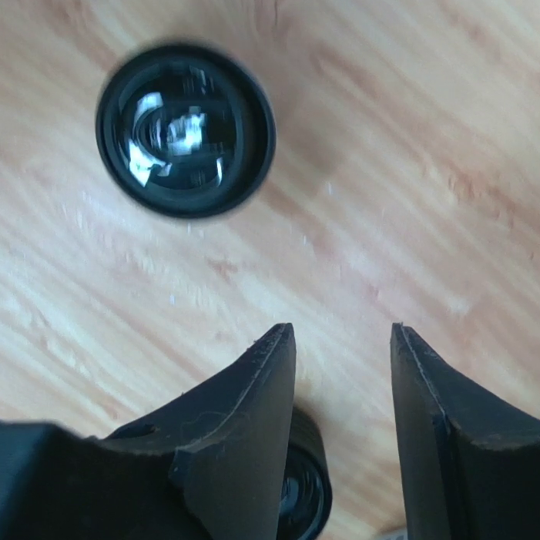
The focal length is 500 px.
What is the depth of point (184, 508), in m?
0.055
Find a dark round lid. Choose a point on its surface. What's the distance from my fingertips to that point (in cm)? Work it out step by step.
Where the fingertips would meet: at (341, 332), depth ≈ 14.9 cm
Dark round lid: at (183, 112), depth ≈ 23.5 cm
Ahead = object depth − fingertip depth = 23.5 − 14.9 = 8.6 cm
Right of the fingertips ≈ -7.5 cm
Down from the fingertips ≈ -9.4 cm
Straight-line distance = √(ahead² + right² + down²) = √(8.6² + (-7.5)² + (-9.4)²) = 14.8 cm
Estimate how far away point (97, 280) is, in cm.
35.9
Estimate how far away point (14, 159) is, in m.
0.338
